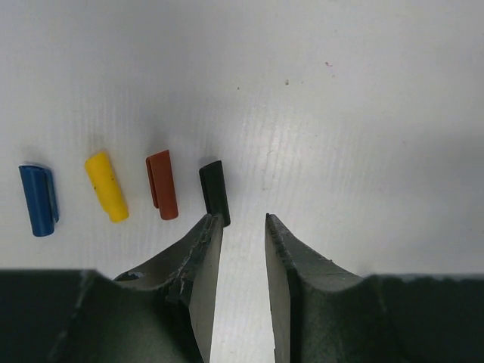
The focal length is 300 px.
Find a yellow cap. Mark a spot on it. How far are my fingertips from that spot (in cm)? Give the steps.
Where the fingertips would meet: at (242, 220), depth: about 14.9 cm
Yellow cap: at (98, 165), depth: about 16.6 cm
Forward = object depth - fingertip depth = 16.6 - 14.9 = 1.7 cm
Right of the fingertips: about -8.1 cm
Down from the fingertips: about -2.8 cm
Total distance = sqrt(forward^2 + right^2 + down^2) = sqrt(1.7^2 + (-8.1)^2 + (-2.8)^2) = 8.7 cm
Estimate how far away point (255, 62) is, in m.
0.17
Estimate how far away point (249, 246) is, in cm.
20.1
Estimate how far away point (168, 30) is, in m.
0.16
